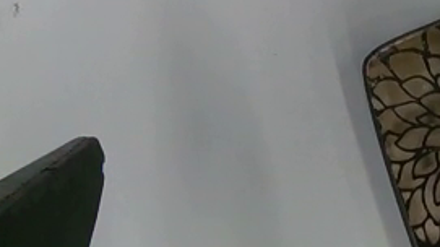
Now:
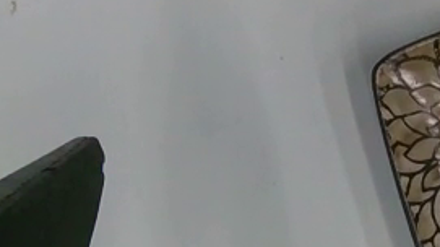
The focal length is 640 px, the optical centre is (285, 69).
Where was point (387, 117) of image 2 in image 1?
[378, 108]
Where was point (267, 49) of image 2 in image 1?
[261, 45]
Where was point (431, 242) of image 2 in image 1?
[422, 228]
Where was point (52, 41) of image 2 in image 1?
[53, 41]
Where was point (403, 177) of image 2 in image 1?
[394, 165]
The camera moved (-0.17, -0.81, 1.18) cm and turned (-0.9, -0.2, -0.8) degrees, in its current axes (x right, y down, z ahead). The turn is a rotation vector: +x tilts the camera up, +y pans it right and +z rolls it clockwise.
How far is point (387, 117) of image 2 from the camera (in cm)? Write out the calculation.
In image 1: (378, 108)
Lens distortion: small
With the camera's turn undone = (378, 108) rotated by (0.9, 0.2, 0.8) degrees = (380, 99)
Parallax in y = 99 - 117 = -18 px
Pixels from centre = 99 - 69 = 30 px
Depth = (focal length · move down - pixels from centre · move ahead) / parallax = (640 · (-0.81) - 30 · 1.18) / (-18) = (-518.4 - 35.4) / (-18) = -553.8 / (-18) = 30.8 cm
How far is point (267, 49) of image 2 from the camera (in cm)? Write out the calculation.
In image 1: (261, 45)
Lens distortion: small
With the camera's turn undone = (261, 45) rotated by (0.9, 0.2, 0.8) degrees = (264, 35)
Parallax in y = 35 - 49 = -14 px
Pixels from centre = 35 - 69 = -34 px
Depth = (focal length · move down - pixels from centre · move ahead) / parallax = (640 · (-0.81) - (-34) · 1.18) / (-14) = (-518.4 - (-40.12)) / (-14) = -478.28 / (-14) = 34.2 cm
